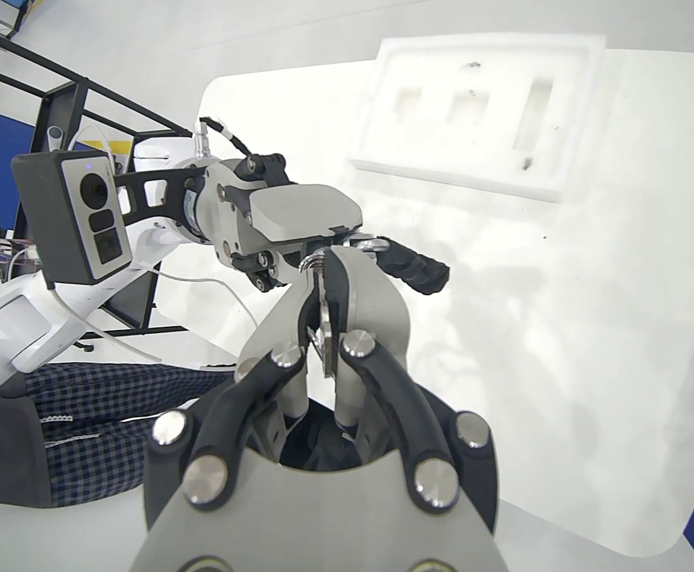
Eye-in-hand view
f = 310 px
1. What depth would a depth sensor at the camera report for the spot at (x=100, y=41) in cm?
224.3
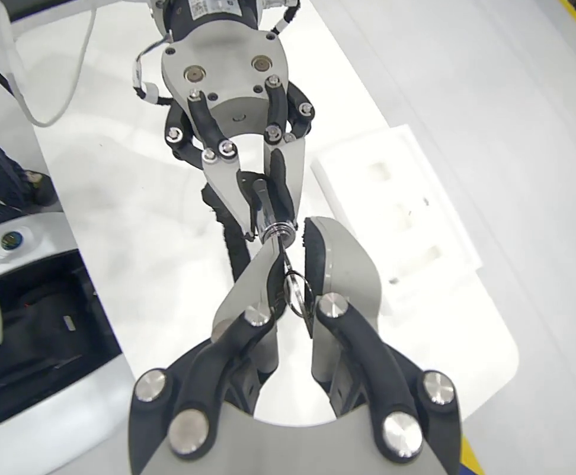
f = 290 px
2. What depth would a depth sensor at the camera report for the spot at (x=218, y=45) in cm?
17.0
